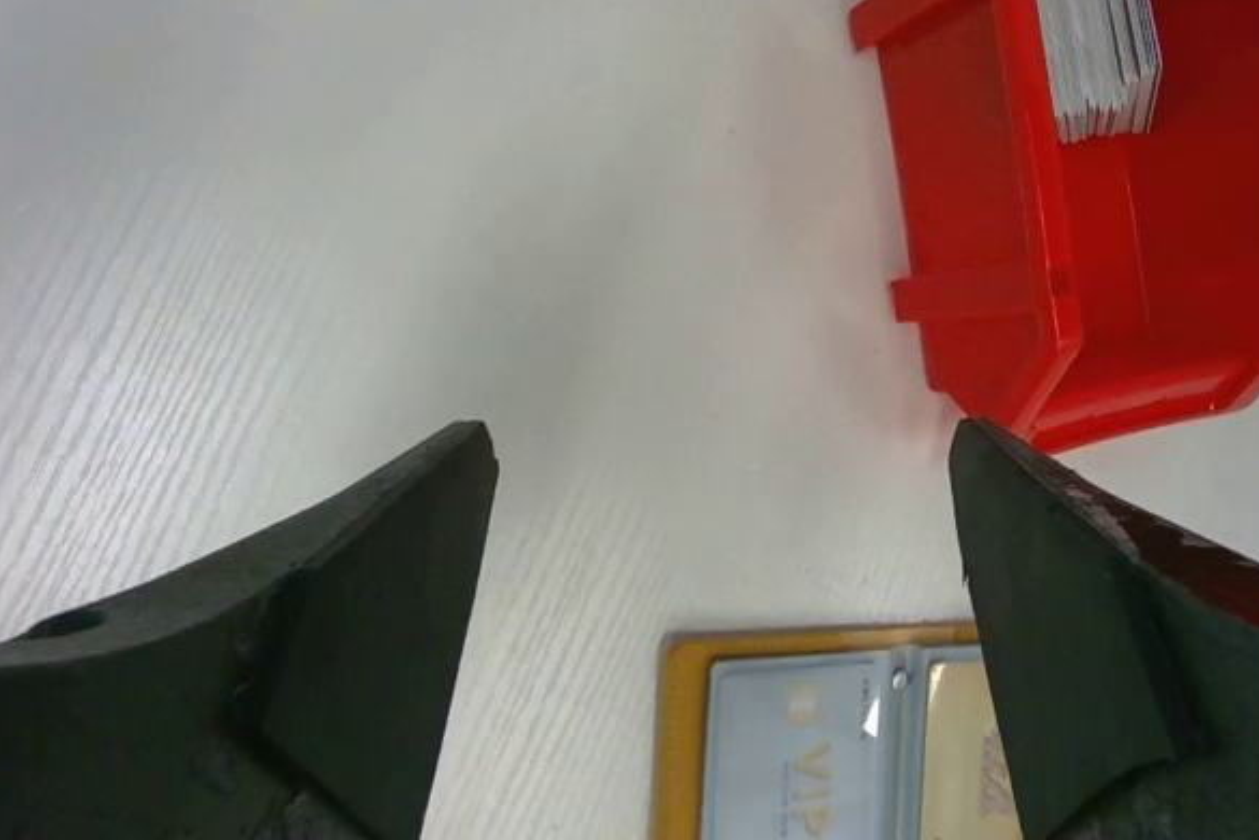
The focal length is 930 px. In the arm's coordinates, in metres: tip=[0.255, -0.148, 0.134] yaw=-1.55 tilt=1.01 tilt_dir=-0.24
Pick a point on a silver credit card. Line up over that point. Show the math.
Silver credit card: pixel (797, 709)
Where the gripper would land: (559, 424)
Error right in the image ≈ 0.072 m
Error up in the image ≈ -0.088 m
Image right, in the arm's axes = (cos(yaw), sin(yaw)) = (cos(-1.55), sin(-1.55)) = (0.021, -1.000)
Image up, in the arm's axes = (-sin(yaw), cos(yaw)) = (1.000, 0.021)
Move = error right × image right + error up × image up = 0.072 × (0.021, -1.000) + (-0.088) × (1.000, 0.021) = (-0.086, -0.074) m
New position = tip + move = (0.255, -0.148) + (-0.086, -0.074) = (0.169, -0.222) m
Distance to move = √((-0.086)² + (-0.074)²) = 0.113 m
Lined up before moving (within 0.02 m)? 0.113 ≥ 0.02, so no
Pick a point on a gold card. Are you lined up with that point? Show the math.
Gold card: pixel (975, 748)
Where the gripper would land: (559, 424)
Error right in the image ≈ 0.136 m
Error up in the image ≈ -0.108 m
Image right, in the arm's axes = (cos(yaw), sin(yaw)) = (cos(-1.55), sin(-1.55)) = (0.021, -1.000)
Image up, in the arm's axes = (-sin(yaw), cos(yaw)) = (1.000, 0.021)
Move = error right × image right + error up × image up = 0.136 × (0.021, -1.000) + (-0.108) × (1.000, 0.021) = (-0.105, -0.138) m
New position = tip + move = (0.255, -0.148) + (-0.105, -0.138) = (0.150, -0.286) m
Distance to move = √((-0.105)² + (-0.138)²) = 0.173 m
Lined up (within 0.02 m)? 0.173 ≥ 0.02, so no
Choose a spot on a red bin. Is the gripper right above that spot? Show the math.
Red bin: pixel (1139, 263)
Where the gripper would land: (559, 424)
Error right in the image ≈ 0.213 m
Error up in the image ≈ 0.056 m
Image right, in the arm's axes = (cos(yaw), sin(yaw)) = (cos(-1.55), sin(-1.55)) = (0.021, -1.000)
Image up, in the arm's axes = (-sin(yaw), cos(yaw)) = (1.000, 0.021)
Move = error right × image right + error up × image up = 0.213 × (0.021, -1.000) + 0.056 × (1.000, 0.021) = (0.060, -0.212) m
New position = tip + move = (0.255, -0.148) + (0.060, -0.212) = (0.315, -0.360) m
Distance to move = √(0.060² + (-0.212)²) = 0.220 m
Lined up (within 0.02 m)? 0.220 ≥ 0.02, so no
